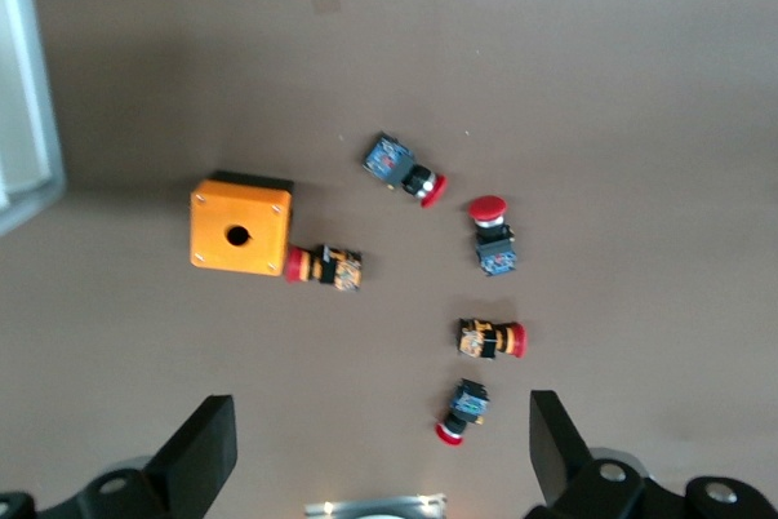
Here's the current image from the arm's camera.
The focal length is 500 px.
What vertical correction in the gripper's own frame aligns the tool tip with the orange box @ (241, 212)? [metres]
Up: 0.041 m.
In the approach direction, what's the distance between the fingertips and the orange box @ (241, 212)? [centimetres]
Around 27.4 cm.
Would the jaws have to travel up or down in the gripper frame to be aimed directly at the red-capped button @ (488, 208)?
Up.
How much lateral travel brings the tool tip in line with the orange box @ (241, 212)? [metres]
Left: 0.142 m.
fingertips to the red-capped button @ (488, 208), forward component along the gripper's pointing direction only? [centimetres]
Around 33.5 cm.
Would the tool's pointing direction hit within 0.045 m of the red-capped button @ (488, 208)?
No.
